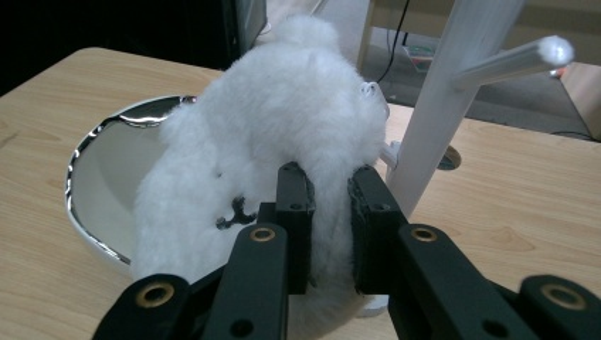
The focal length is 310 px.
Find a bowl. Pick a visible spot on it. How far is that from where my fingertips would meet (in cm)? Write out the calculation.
Where the fingertips would meet: pixel (324, 187), depth ≈ 11.2 cm
Bowl: pixel (107, 163), depth ≈ 21.2 cm
Ahead = object depth − fingertip depth = 21.2 − 11.2 = 10.0 cm
Right of the fingertips ≈ -14.2 cm
Down from the fingertips ≈ -1.1 cm
Straight-line distance = √(ahead² + right² + down²) = √(10.0² + (-14.2)² + (-1.1)²) = 17.4 cm
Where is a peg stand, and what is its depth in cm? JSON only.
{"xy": [454, 99], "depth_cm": 12.7}
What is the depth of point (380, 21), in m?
1.329
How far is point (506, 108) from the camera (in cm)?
155.6
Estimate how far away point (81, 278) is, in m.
0.244
